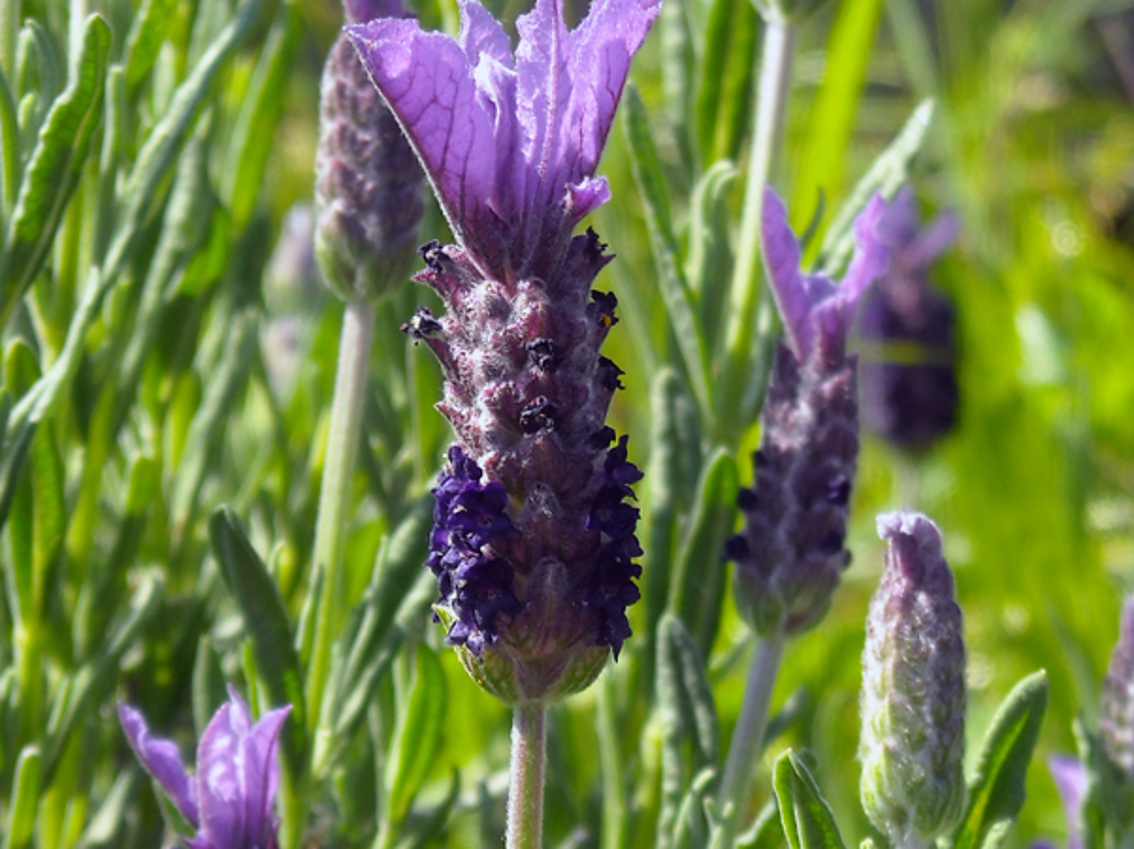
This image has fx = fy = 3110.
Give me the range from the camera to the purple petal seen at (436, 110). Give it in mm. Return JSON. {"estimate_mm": 210}
